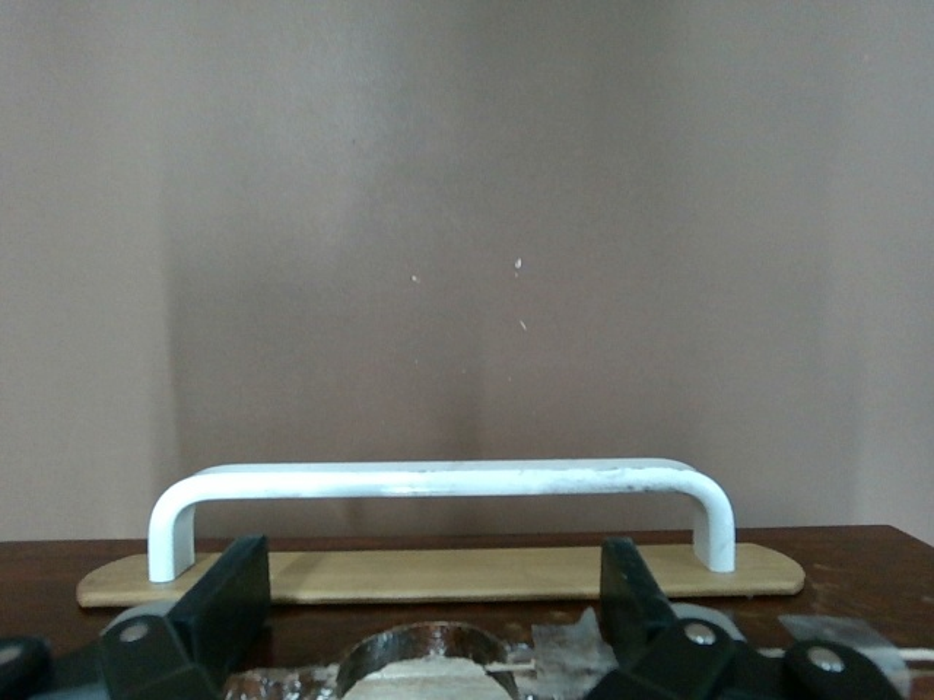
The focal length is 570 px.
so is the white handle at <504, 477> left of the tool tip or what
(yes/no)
No.
